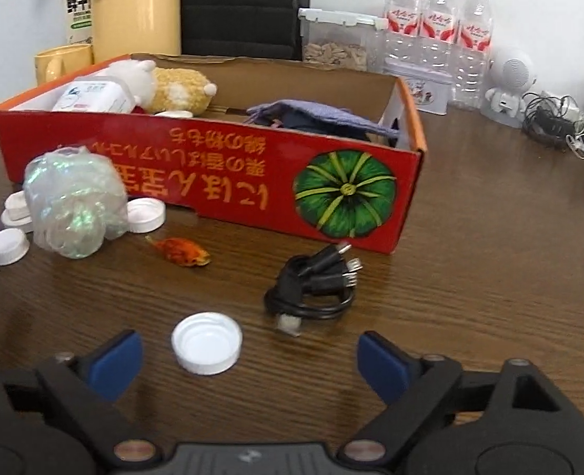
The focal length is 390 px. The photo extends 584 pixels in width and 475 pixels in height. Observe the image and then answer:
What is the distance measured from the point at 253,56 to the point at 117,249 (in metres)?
0.467

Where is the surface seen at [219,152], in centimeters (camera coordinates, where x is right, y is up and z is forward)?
(-4.2, 5.0, 22.3)

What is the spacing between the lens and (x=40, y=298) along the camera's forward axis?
182mm

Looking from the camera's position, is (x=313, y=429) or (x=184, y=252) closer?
(x=313, y=429)

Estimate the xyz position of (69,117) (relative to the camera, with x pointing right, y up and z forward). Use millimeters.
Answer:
(-148, 83, 226)

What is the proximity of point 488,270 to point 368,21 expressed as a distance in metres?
0.405

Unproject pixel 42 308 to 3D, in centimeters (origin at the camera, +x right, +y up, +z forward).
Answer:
(-13.2, -3.8, 17.7)

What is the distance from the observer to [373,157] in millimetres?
206

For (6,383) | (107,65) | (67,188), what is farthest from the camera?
(107,65)

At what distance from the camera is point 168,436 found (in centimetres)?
13.5

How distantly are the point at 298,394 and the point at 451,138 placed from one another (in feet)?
1.336

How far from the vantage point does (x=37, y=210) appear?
183 mm

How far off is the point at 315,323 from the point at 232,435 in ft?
0.237

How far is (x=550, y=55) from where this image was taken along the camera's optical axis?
53.6 cm

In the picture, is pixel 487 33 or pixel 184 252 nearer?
pixel 184 252

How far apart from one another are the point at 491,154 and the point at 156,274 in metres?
0.413

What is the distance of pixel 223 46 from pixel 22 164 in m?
0.422

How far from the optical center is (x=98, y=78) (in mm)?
286

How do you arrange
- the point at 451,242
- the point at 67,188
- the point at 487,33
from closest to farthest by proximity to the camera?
the point at 67,188 → the point at 451,242 → the point at 487,33

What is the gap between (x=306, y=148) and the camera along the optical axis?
0.690 feet

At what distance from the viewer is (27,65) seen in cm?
80.2

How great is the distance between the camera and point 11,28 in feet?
2.451

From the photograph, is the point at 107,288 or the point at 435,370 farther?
the point at 107,288
